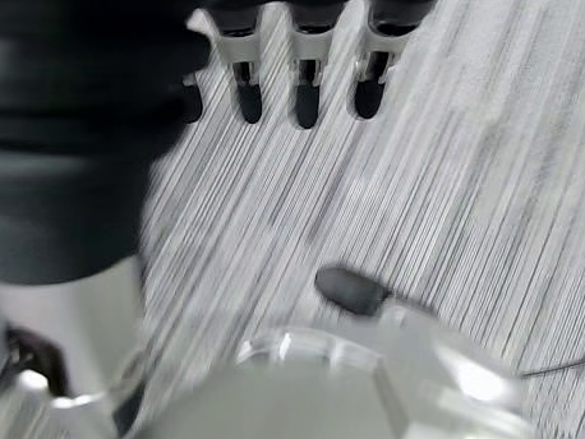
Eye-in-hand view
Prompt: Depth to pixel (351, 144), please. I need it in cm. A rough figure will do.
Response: ~63cm

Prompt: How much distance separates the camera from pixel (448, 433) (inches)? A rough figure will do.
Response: ~7in

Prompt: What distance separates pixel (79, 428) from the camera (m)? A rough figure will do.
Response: ~0.08m

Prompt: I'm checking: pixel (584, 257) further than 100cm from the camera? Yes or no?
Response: no

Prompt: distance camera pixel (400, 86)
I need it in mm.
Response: ~634mm

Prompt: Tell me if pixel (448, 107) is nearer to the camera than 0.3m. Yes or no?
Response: no

